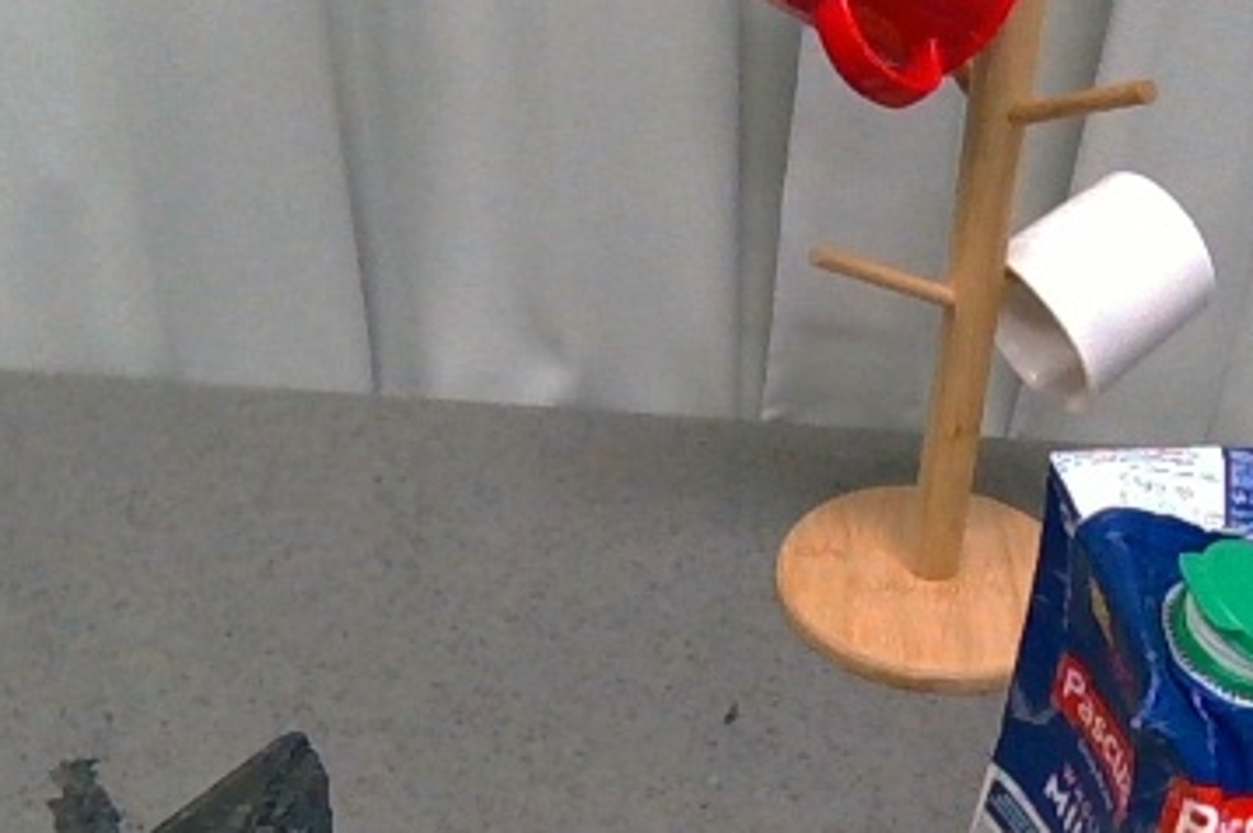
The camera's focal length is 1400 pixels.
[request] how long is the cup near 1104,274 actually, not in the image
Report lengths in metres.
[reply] 0.087
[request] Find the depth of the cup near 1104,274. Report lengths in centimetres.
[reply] 50.6
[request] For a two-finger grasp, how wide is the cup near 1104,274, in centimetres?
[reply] 6.2
